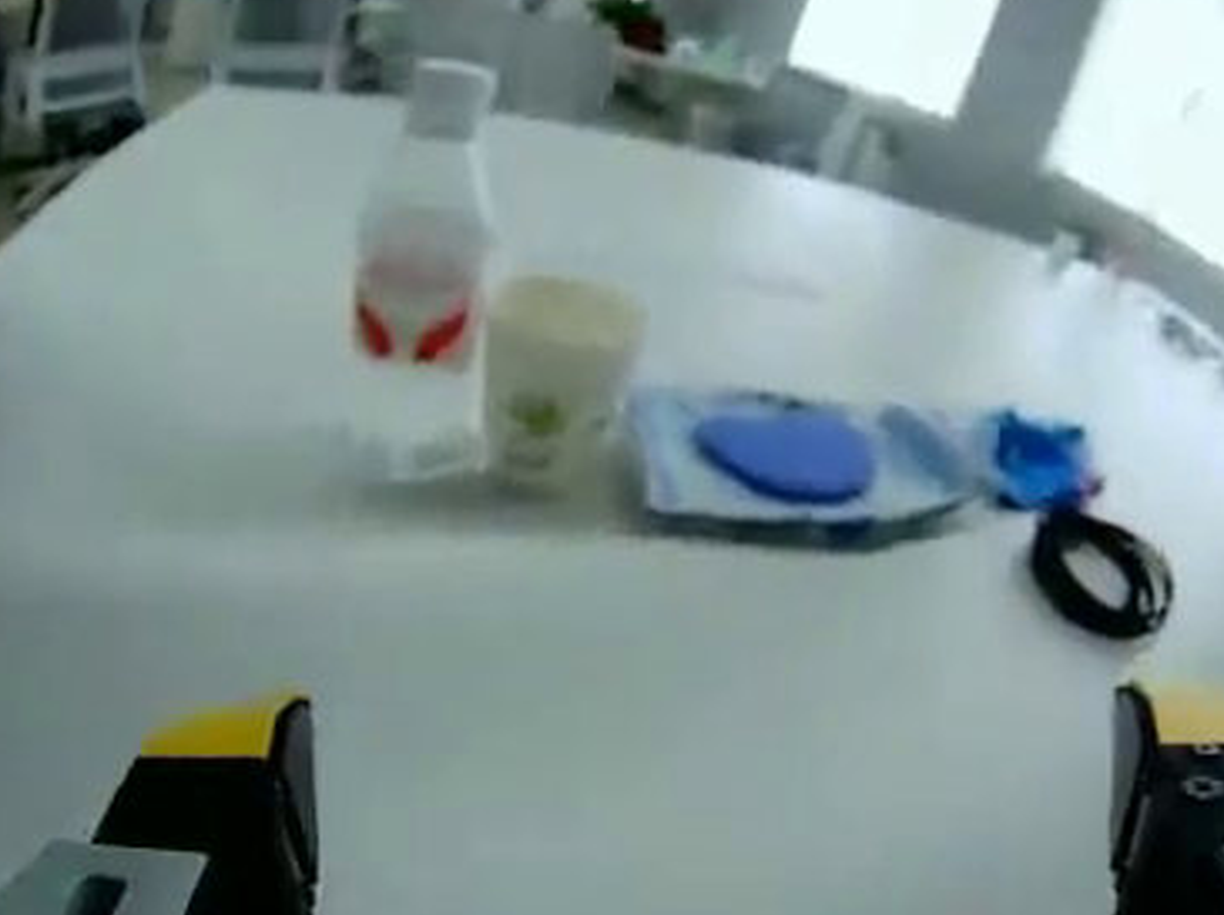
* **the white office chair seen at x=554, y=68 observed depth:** 1334mm
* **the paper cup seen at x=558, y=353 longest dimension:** 97mm
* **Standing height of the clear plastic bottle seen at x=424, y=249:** 171mm
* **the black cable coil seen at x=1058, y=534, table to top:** 18mm
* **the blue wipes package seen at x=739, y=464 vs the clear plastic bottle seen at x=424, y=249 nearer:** The clear plastic bottle
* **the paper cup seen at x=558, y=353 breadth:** 61mm
